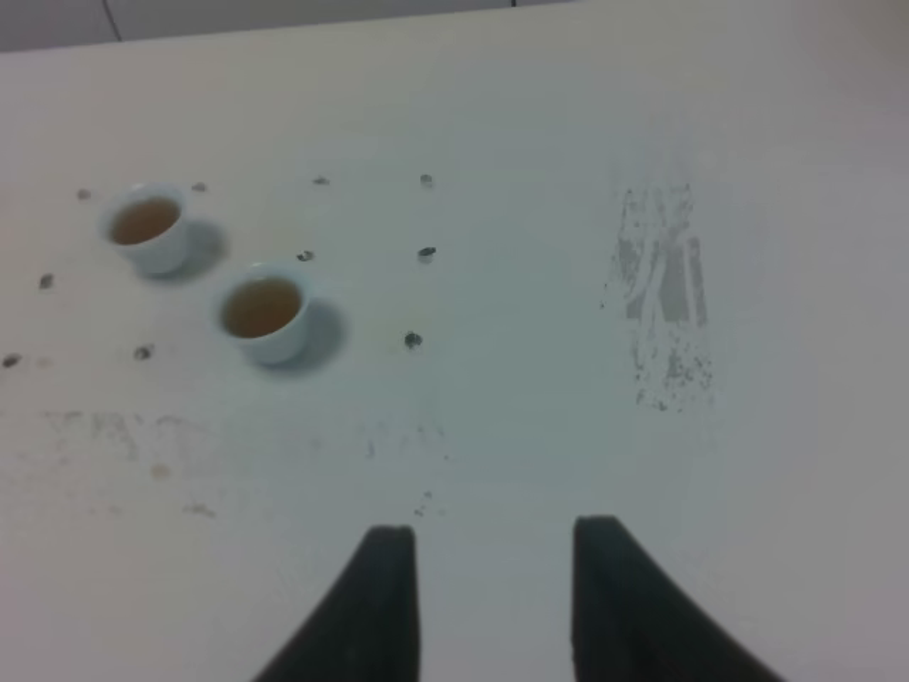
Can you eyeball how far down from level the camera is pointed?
50°

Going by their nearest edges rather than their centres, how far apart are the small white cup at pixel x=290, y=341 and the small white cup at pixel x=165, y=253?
7.3 centimetres

